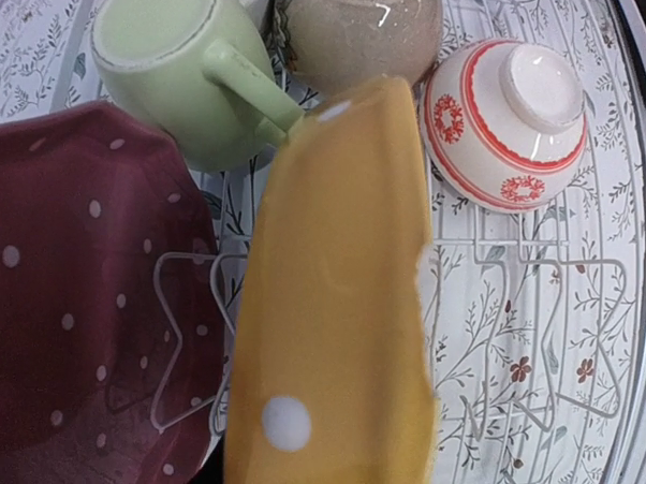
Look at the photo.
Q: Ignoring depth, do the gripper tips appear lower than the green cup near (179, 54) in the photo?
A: Yes.
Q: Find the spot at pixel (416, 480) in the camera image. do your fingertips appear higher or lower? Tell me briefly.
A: In the camera image, the fingertips appear higher than the spot at pixel (416, 480).
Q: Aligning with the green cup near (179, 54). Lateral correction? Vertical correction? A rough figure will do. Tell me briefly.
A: Roughly 2 in left and 4 in up.
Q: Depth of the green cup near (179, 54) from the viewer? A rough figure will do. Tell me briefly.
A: Around 5 in.
